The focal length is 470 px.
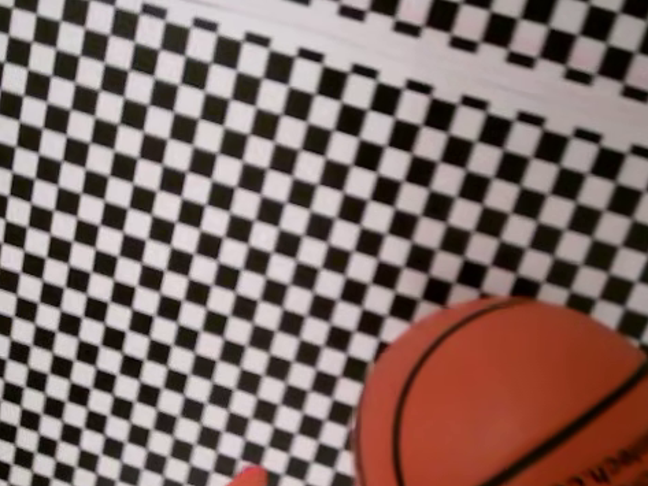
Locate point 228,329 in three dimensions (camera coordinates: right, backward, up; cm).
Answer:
(-2.5, -12.3, -2.2)

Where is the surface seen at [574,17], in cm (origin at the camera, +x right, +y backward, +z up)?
(5.3, -10.1, 4.8)

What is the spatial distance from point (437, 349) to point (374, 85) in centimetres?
6.1

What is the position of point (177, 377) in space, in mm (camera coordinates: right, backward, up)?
(-39, -127, -36)

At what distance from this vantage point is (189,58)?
111 mm

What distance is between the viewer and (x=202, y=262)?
0.393 feet

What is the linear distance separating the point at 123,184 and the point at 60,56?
32 mm

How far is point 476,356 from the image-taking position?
0.073m

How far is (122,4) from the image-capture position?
110 mm

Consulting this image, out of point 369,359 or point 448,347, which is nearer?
point 448,347

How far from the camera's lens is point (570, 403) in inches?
2.58

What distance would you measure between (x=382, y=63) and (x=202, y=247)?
0.061 meters

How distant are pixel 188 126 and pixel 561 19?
0.281 feet

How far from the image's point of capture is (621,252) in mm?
109

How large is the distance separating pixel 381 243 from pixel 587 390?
0.057 metres

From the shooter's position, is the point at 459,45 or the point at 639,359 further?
the point at 459,45

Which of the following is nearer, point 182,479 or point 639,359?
point 639,359

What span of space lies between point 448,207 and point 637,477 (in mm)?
64

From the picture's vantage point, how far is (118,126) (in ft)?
0.378

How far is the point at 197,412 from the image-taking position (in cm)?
12.8

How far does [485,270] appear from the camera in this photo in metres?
0.113
